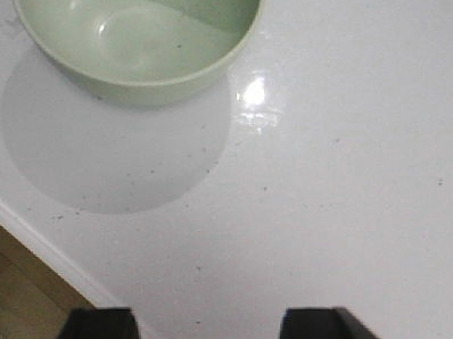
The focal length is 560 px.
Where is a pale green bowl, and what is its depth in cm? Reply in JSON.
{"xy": [146, 19], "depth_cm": 35.7}
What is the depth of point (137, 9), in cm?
35.8
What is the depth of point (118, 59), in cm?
34.7
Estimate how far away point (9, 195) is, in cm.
31.5
